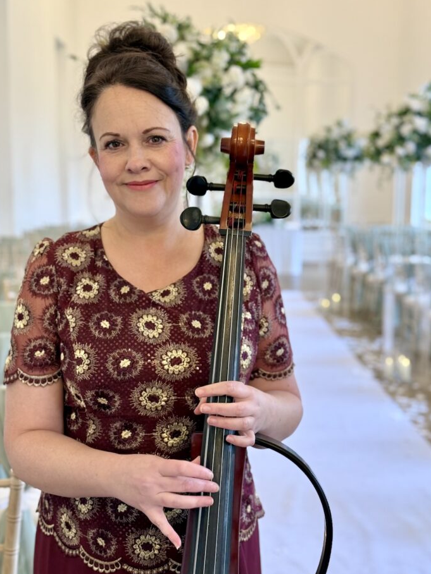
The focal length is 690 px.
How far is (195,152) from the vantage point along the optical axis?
1239mm

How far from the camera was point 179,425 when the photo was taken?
3.57 ft

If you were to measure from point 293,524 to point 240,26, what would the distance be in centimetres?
1226

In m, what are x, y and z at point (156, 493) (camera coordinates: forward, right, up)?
(0.87, -0.07, -0.26)

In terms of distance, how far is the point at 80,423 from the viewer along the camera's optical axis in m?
1.09

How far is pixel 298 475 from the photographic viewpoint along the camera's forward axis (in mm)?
3420

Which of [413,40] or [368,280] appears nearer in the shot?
[368,280]

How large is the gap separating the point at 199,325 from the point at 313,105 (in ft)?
45.9

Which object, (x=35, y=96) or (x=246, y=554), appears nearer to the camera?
(x=246, y=554)

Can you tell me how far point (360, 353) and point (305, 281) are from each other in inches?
194

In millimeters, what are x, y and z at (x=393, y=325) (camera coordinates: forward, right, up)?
(6275, 1612, -346)

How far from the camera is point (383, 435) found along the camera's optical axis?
158 inches

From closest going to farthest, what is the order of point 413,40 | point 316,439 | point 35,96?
point 316,439 → point 35,96 → point 413,40

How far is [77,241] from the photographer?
1.17m

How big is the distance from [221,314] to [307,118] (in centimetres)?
1411

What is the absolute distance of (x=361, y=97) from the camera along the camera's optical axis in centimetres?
1411

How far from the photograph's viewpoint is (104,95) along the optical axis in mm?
1081

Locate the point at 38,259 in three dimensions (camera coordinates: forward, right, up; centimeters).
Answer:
(114, -29, 5)

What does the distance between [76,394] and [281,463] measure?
2.65 m

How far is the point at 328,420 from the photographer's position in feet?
14.0

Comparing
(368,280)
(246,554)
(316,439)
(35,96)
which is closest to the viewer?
(246,554)

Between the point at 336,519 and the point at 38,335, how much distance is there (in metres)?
2.24

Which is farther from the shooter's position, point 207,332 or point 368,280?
point 368,280
